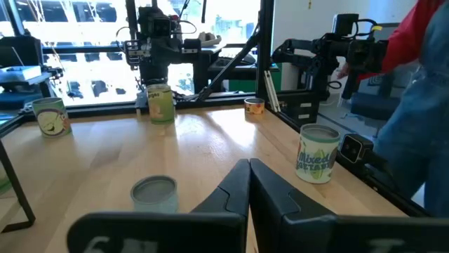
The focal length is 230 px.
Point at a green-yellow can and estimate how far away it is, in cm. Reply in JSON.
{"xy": [158, 91], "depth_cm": 59.0}
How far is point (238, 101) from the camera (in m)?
0.798
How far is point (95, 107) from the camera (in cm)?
72.0
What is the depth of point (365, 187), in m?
0.379
